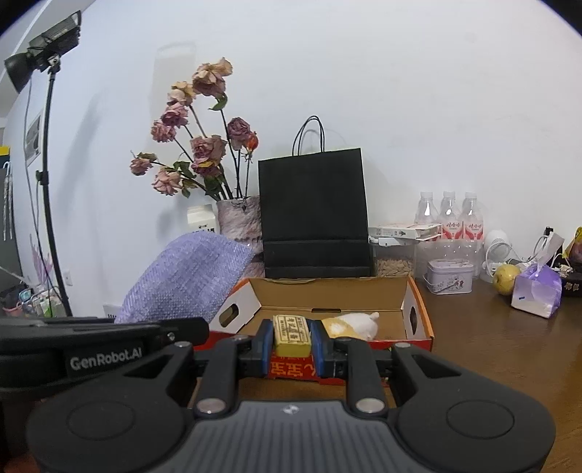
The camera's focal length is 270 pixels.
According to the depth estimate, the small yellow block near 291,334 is 11.9 cm from the camera.
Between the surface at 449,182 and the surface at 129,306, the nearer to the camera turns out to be the surface at 129,306.
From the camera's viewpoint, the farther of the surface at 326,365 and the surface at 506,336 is the surface at 506,336.
